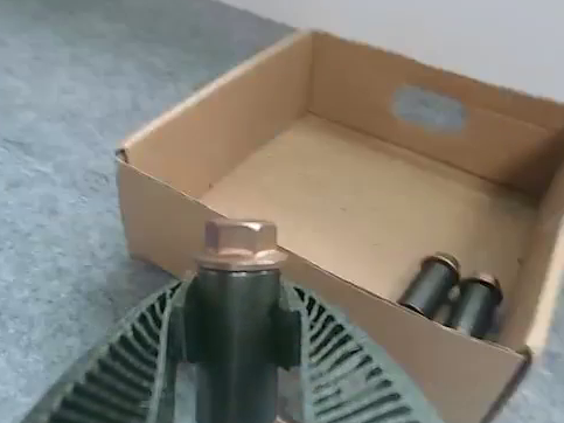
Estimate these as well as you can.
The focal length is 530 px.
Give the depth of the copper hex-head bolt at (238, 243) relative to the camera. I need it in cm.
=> 12cm
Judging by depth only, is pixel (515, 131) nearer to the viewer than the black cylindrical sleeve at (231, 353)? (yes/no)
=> No
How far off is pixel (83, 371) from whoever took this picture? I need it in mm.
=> 92mm
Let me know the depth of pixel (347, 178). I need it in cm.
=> 33cm
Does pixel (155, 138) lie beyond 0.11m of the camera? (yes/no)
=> Yes
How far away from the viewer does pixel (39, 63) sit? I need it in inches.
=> 16in
